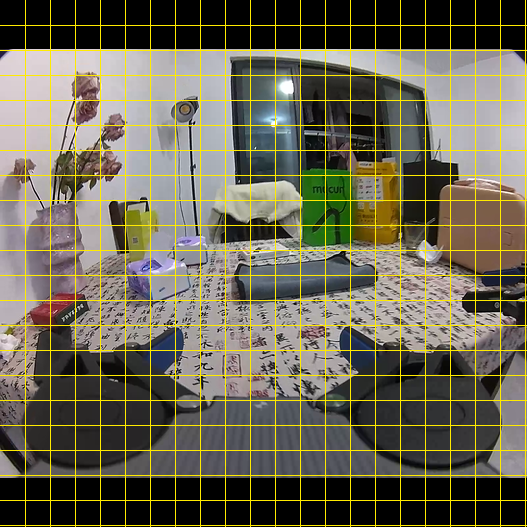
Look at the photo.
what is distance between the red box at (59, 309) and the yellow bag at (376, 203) 982 mm
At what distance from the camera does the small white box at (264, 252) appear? 714 mm
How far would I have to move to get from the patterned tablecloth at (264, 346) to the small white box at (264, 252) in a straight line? 421 mm
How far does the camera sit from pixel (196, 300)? 471 mm
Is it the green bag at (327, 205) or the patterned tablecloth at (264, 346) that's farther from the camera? the green bag
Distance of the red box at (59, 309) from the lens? 348 mm
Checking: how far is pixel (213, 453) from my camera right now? 41 mm
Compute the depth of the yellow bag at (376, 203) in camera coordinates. 812 mm
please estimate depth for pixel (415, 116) 2128 mm
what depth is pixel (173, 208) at 1794 mm
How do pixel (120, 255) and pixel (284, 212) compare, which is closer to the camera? pixel (120, 255)
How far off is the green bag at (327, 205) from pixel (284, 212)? 845 mm
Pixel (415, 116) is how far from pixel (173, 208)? 2915 mm
